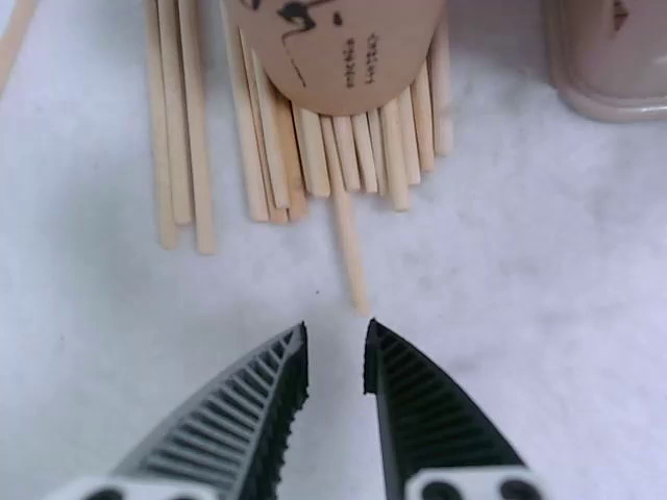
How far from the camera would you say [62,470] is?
203 millimetres

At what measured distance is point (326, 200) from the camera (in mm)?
193

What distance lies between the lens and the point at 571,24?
166mm

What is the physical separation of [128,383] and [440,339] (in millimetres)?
130

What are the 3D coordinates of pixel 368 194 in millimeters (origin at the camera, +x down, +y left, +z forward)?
(-21, -17, 189)

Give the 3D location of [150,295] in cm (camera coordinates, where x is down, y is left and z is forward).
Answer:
(2.1, 7.3, 20.0)

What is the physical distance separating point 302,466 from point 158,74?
0.565ft

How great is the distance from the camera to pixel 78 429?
0.201 metres

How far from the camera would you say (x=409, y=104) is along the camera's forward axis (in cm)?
18.2

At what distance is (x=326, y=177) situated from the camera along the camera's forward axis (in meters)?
0.184

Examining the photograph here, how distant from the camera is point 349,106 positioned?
17.1 centimetres

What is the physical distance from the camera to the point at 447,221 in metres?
0.186

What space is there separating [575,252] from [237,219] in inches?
5.24

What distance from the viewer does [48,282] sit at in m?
0.204

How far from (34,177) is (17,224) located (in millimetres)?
22

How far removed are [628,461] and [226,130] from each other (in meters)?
0.203

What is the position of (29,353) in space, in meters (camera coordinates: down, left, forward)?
(0.046, 0.127, 0.204)

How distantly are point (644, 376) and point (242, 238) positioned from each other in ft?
0.536
